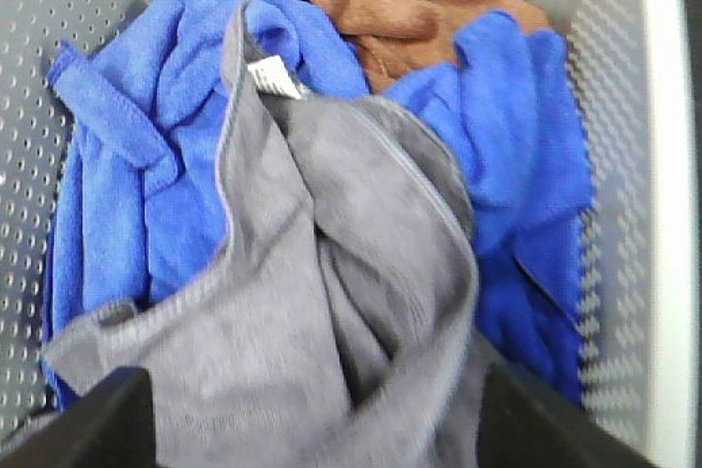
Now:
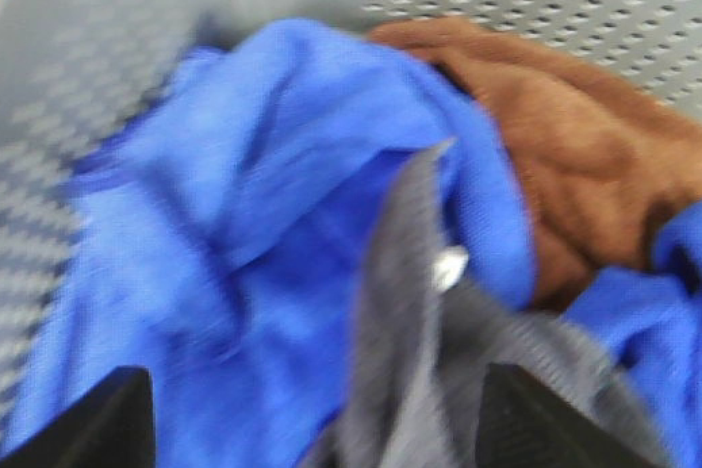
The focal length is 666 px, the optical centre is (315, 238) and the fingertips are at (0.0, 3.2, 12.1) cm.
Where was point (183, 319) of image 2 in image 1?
[138, 154]
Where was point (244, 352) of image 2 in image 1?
[184, 173]
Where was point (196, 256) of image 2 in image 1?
[133, 110]
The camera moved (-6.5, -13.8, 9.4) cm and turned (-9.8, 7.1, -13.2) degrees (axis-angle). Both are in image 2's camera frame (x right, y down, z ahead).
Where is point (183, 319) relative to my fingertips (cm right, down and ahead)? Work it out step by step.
Match in image 1: (138, 154)
Lens distortion: small
With the camera's turn undone = (138, 154) rotated by (9.8, -7.1, 13.2) degrees = (77, -23)
Shift in y = -23 - 319 = -342 px
Pixels from centre = -23 - 238 = -261 px
Depth = (focal length * move down - pixels from centre * move ahead) / shift = (666 * (-13.8) - (-261) * 9.4) / (-342) = (-9190.8 - (-2453.4)) / (-342) = -6737.4 / (-342) = 19.7 cm
Right of the camera = (x - centre x) * depth / focal length = (183 - 315) * 19.7 / 666 = -3.9 cm
Down from the camera = (y - centre y) * depth / focal length = (319 - 238) * 19.7 / 666 = 2.4 cm
Offset = (right, down, depth) - fingertips = (-3.9, 2.4, 19.7) - (0.0, 3.2, 12.1) = (-3.9, -0.8, 7.6) cm
If I closed now, would that point be between the fingertips? no
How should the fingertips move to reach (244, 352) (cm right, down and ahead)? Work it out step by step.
Match in image 1: (184, 173)
Lens distortion: small
With the camera's turn undone = (184, 173) rotated by (9.8, -7.1, 13.2) degrees = (123, 11)
Shift in y = 11 - 352 = -341 px
Pixels from centre = 11 - 238 = -227 px
Depth = (focal length * move down - pixels from centre * move ahead) / shift = (666 * (-13.8) - (-227) * 9.4) / (-341) = (-9190.8 - (-2133.8)) / (-341) = -7057 / (-341) = 20.7 cm
Right of the camera = (x - centre x) * depth / focal length = (244 - 315) * 20.7 / 666 = -2.2 cm
Down from the camera = (y - centre y) * depth / focal length = (352 - 238) * 20.7 / 666 = 3.5 cm
Offset = (right, down, depth) - fingertips = (-2.2, 3.5, 20.7) - (0.0, 3.2, 12.1) = (-2.2, 0.3, 8.6) cm
If I closed now, would that point be between the fingertips? no
